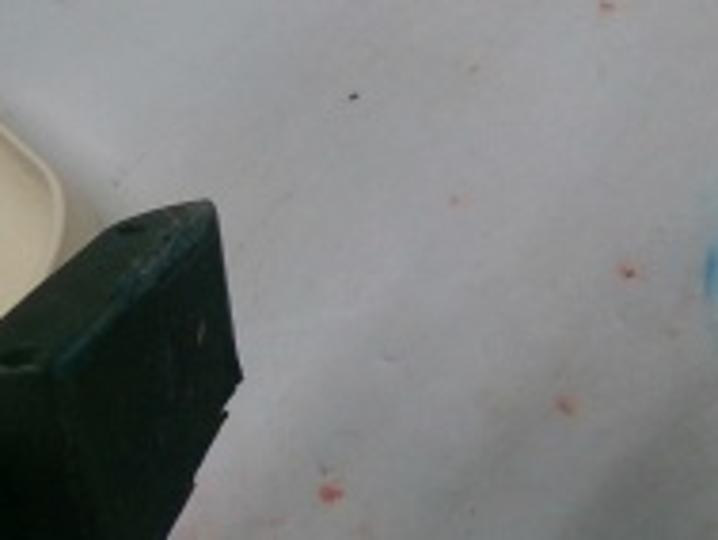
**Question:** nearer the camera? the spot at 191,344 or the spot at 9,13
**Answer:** the spot at 191,344

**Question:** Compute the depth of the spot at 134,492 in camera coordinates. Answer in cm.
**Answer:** 8.8cm

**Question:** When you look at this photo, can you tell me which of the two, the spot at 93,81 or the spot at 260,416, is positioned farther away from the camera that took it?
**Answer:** the spot at 93,81

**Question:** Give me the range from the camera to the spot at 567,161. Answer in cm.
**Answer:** 17.0cm

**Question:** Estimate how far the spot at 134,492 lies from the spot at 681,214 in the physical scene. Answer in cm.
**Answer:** 11.3cm

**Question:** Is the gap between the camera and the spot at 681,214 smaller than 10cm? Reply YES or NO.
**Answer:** NO

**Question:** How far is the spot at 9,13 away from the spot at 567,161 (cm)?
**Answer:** 19.5cm

